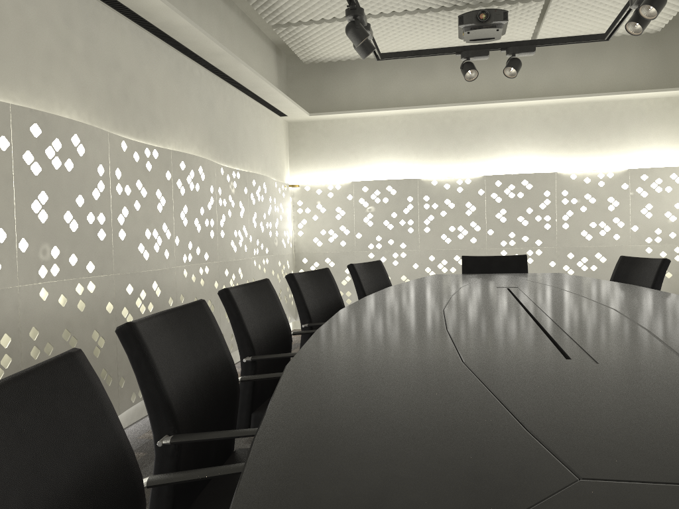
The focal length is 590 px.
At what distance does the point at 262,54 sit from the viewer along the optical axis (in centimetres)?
502

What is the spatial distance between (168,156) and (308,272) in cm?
115

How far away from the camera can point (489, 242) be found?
5246mm

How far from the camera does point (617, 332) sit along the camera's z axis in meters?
1.42

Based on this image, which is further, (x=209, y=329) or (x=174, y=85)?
(x=174, y=85)

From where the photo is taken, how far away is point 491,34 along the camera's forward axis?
4.03 m

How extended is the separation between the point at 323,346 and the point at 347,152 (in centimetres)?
443

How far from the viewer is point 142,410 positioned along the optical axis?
3.02 m

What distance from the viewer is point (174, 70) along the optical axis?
344 cm

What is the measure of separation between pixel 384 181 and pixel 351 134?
600 millimetres

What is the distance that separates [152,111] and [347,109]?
2714 millimetres

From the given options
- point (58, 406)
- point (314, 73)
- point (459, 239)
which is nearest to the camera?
point (58, 406)

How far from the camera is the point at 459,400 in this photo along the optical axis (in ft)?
2.89

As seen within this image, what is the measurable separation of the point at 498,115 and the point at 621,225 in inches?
57.0

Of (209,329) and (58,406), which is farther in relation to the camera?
(209,329)

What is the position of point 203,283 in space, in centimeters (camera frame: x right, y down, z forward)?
(-87, 18, 377)

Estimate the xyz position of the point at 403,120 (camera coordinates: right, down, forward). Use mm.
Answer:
(598, -1249, 5496)

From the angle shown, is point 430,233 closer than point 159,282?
No

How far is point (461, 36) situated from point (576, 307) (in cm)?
280

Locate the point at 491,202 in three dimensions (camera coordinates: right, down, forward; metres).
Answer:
(1.35, -0.46, 5.22)

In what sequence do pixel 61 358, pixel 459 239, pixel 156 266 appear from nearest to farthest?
pixel 61 358, pixel 156 266, pixel 459 239

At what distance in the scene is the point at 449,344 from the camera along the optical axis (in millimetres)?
1321

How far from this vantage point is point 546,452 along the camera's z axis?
26.3 inches
